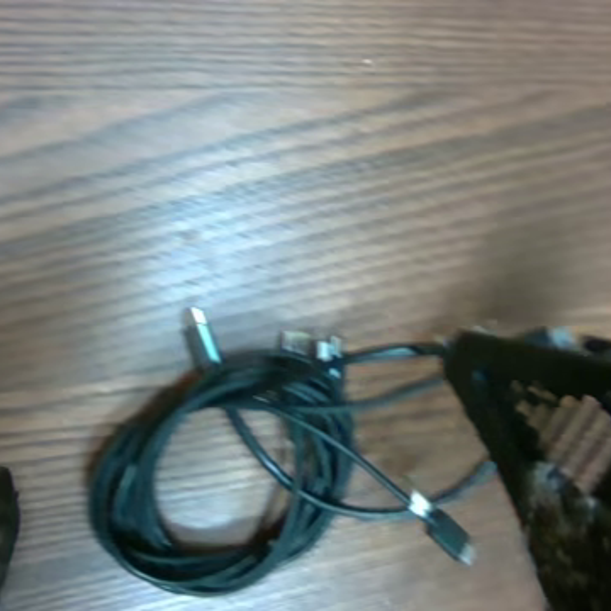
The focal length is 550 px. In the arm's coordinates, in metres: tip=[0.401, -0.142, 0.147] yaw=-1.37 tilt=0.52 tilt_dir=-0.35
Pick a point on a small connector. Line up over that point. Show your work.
Small connector: at (202, 345)
Spot straight below the gripper: (179, 377)
Error right in the image ~ 0.009 m
Error up in the image ~ 0.014 m
Image right, in the arm's axes = (cos(yaw), sin(yaw)) = (cos(-1.37), sin(-1.37)) = (0.199, -0.980)
Image up, in the arm's axes = (-sin(yaw), cos(yaw)) = (0.980, 0.199)
Move = error right * image right + error up * image up = 0.009 * (0.199, -0.980) + 0.014 * (0.980, 0.199) = (0.016, -0.006) m
New position = tip + move = (0.401, -0.142) + (0.016, -0.006) = (0.417, -0.148) m
Distance to move = sqrt(0.016**2 + (-0.006)**2) = 0.017 m
Lined up before moving (within 0.02 m)? 0.017 < 0.02, so yes
